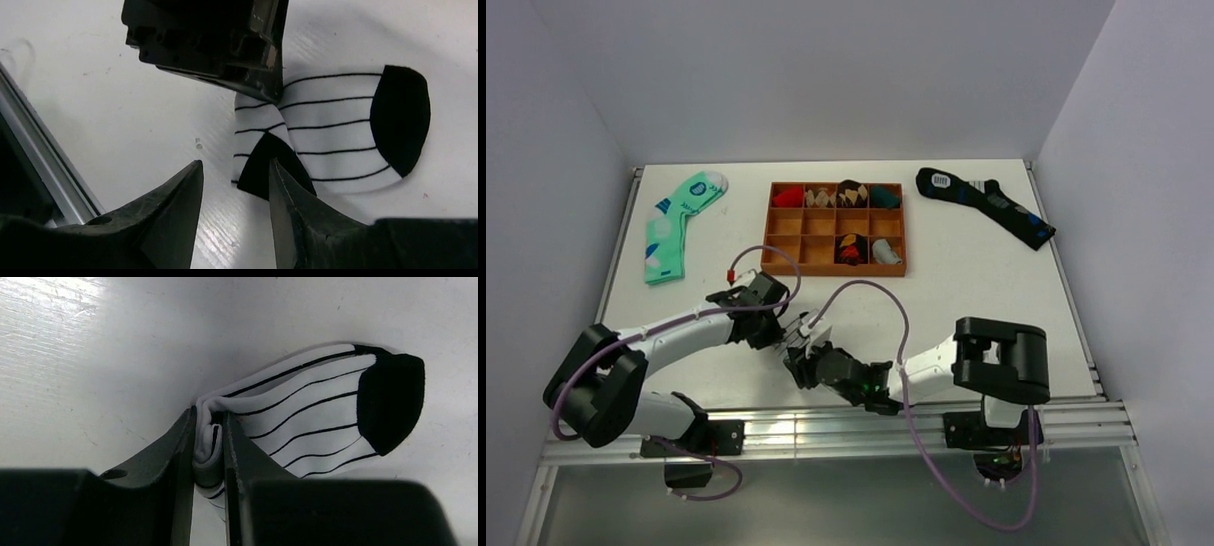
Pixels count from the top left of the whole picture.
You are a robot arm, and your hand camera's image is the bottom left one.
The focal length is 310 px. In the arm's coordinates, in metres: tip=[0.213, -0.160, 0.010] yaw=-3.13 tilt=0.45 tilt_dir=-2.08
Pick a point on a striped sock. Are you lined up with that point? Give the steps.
Striped sock: at (312, 414)
Spot straight below the gripper: (211, 417)
Error right in the image ≈ 0.054 m
Error up in the image ≈ -0.007 m
Image right, in the arm's axes = (cos(yaw), sin(yaw)) = (cos(-3.13), sin(-3.13)) = (-1.000, -0.012)
Image up, in the arm's axes = (-sin(yaw), cos(yaw)) = (0.012, -1.000)
Move = error right × image right + error up × image up = 0.054 × (-1.000, -0.012) + (-0.007) × (0.012, -1.000) = (-0.054, 0.006) m
Goal = tip + move = (0.213, -0.160) + (-0.054, 0.006) = (0.159, -0.154) m
Distance to move = √((-0.054)² + 0.006²) = 0.054 m
Lined up (within 0.02 m)? 0.054 ≥ 0.02, so no
